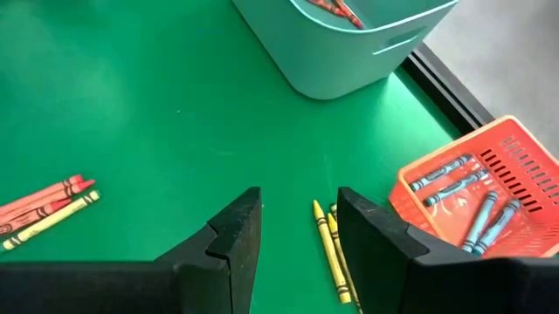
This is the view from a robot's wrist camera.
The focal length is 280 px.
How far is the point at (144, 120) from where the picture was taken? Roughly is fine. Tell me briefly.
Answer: Around 30 centimeters.
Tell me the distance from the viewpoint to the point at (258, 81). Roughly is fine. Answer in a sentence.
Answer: It's 34 centimeters away.
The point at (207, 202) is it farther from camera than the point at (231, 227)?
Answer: yes
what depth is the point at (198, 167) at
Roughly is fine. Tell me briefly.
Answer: Somewhere near 29 centimeters.
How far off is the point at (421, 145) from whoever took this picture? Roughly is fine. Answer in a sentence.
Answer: Its depth is about 32 centimeters.
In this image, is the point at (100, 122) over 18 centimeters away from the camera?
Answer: yes
